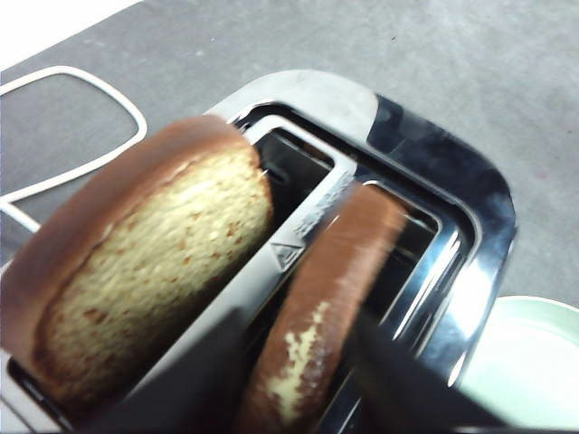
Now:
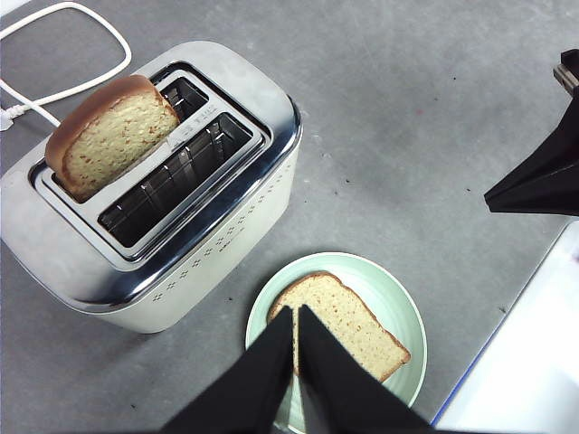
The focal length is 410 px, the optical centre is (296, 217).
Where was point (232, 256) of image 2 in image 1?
out of view
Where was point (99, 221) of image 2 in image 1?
out of view
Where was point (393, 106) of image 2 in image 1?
[506, 171]
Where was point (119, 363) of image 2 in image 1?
out of view
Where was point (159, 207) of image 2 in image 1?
hidden
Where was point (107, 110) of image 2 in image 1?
[157, 191]
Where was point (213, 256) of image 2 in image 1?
out of view
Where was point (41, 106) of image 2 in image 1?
[12, 203]
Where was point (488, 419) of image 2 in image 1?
out of view
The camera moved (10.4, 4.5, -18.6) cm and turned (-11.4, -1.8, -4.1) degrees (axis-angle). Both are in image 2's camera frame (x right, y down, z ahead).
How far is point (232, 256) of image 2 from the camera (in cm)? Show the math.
Match in image 1: out of view, so can't triangulate
Estimated depth ≈ 44.3 cm
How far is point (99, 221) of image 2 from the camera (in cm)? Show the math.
Match in image 1: out of view, so can't triangulate
Estimated depth ≈ 32.0 cm
